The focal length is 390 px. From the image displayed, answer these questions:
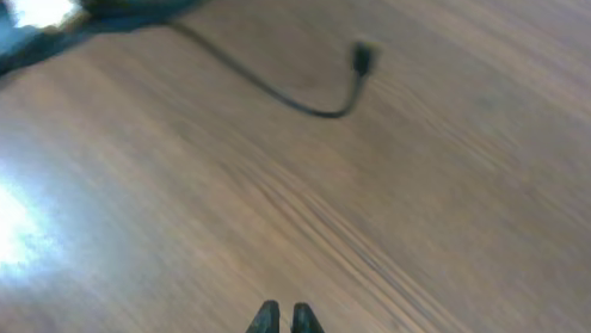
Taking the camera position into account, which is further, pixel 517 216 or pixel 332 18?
pixel 332 18

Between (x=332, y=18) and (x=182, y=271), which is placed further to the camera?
(x=332, y=18)

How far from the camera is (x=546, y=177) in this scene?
1.236 feet

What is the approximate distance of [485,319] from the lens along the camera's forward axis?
333mm

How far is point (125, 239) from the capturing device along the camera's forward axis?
373mm

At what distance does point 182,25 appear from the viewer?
464 mm

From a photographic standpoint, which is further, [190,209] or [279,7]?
[279,7]

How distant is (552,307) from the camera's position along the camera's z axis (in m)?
0.334

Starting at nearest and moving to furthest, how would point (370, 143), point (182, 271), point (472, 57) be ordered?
1. point (182, 271)
2. point (370, 143)
3. point (472, 57)

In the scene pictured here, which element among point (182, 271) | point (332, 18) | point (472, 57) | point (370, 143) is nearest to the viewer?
point (182, 271)

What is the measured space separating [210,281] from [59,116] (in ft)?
0.841

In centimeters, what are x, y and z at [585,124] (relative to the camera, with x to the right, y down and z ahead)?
(29.3, -4.2, 39.4)

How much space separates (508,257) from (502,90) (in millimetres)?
176

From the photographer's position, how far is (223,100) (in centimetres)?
42.4

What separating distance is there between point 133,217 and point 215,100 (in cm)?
15.0

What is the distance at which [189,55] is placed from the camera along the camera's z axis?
448mm

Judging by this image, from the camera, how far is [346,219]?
1.215ft

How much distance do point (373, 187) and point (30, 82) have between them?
407 millimetres

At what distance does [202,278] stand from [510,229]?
290 millimetres

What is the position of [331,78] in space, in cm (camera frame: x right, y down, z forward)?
(3.9, -9.6, 42.8)

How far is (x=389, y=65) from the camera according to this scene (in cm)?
43.0

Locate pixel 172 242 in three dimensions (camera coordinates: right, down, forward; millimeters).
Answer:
(-119, 74, 370)

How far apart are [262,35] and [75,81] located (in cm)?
22.1
